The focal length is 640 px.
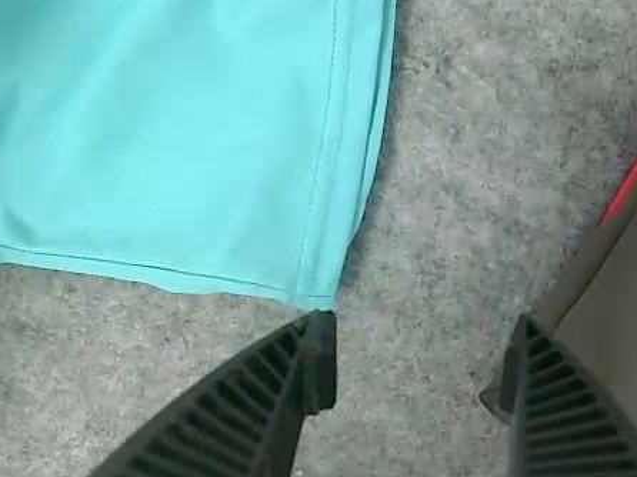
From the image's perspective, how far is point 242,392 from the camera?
0.350 feet

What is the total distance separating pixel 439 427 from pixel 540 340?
0.180 metres

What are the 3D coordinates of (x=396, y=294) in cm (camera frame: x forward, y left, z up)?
(27.8, -3.4, -2.5)

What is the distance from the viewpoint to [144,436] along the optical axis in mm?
94

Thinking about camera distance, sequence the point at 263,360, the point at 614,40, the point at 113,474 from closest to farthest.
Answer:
the point at 113,474 < the point at 263,360 < the point at 614,40

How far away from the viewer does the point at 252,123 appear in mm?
269

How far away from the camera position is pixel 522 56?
0.265m

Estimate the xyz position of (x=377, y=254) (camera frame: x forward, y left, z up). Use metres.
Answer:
(0.276, -0.025, -0.007)

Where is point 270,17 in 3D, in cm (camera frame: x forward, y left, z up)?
(26.4, 1.9, 9.0)

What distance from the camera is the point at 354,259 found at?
27.6cm

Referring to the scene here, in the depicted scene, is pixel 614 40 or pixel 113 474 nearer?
pixel 113 474

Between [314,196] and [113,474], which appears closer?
[113,474]

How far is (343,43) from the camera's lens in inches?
10.35

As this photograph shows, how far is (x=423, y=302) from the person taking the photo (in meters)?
0.278

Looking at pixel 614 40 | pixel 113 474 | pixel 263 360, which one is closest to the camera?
pixel 113 474

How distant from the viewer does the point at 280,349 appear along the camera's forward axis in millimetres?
120

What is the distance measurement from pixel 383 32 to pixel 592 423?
20.1 cm

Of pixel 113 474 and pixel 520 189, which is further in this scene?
pixel 520 189

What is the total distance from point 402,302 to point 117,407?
5.07 inches

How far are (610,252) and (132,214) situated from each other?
19.5 centimetres

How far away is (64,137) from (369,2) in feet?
0.440

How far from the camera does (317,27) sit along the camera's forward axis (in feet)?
0.867

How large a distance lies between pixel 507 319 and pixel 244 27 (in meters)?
0.166
